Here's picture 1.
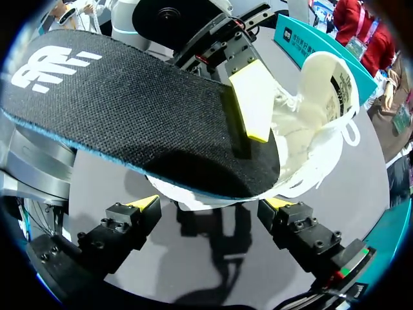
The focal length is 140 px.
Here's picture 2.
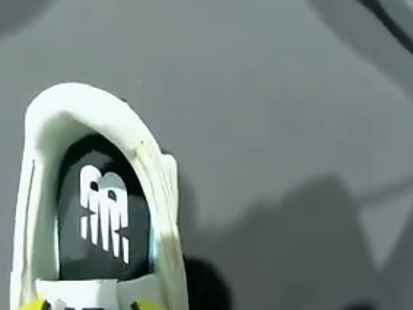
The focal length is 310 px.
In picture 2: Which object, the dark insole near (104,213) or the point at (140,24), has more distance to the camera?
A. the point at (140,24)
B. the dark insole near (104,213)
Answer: A
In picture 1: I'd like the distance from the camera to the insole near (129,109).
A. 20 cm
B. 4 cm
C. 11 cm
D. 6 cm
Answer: B
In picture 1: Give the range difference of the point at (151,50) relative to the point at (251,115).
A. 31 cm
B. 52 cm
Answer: A
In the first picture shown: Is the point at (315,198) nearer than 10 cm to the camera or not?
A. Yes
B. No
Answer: B
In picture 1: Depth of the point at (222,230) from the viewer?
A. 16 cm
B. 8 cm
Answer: A
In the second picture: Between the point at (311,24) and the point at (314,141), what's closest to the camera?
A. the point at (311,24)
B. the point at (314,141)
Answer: B
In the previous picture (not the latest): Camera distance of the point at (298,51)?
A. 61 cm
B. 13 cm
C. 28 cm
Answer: C
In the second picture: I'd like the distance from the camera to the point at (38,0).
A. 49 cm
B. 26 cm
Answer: B
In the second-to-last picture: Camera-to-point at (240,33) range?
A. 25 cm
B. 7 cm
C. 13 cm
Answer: B
